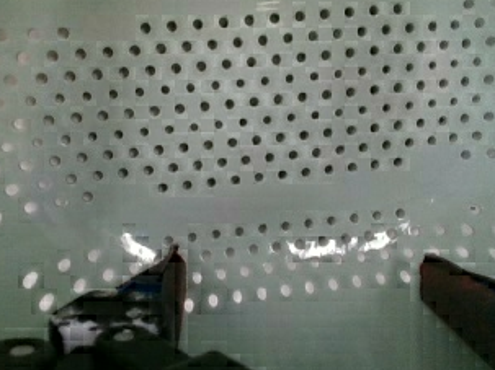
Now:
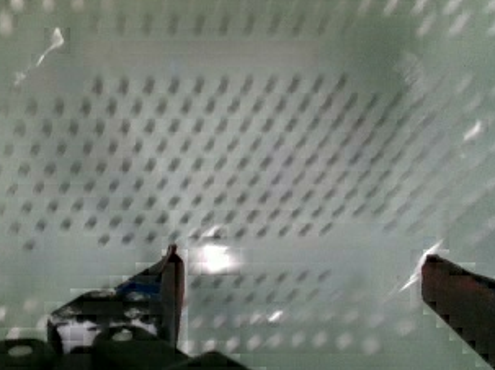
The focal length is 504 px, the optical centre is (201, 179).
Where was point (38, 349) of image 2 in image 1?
on the gripper
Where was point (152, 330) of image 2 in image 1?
on the gripper
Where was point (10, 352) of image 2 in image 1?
on the gripper
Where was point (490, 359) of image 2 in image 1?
on the gripper
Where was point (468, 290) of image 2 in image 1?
on the gripper
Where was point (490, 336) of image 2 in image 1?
on the gripper
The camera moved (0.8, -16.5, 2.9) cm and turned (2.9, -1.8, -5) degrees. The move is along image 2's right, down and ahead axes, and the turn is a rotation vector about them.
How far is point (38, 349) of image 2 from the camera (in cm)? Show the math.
In image 1: it moves with the camera, so can't triangulate
Depth ≈ 9.7 cm
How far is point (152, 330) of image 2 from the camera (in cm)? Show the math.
In image 1: it moves with the camera, so can't triangulate
Depth ≈ 10.9 cm
